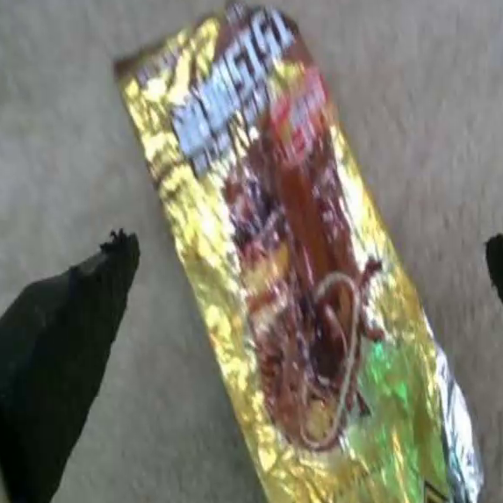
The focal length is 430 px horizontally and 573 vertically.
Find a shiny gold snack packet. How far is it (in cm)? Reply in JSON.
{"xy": [350, 408], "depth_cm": 14.2}
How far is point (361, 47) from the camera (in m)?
0.183
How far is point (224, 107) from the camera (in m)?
0.168
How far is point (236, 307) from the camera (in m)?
0.154
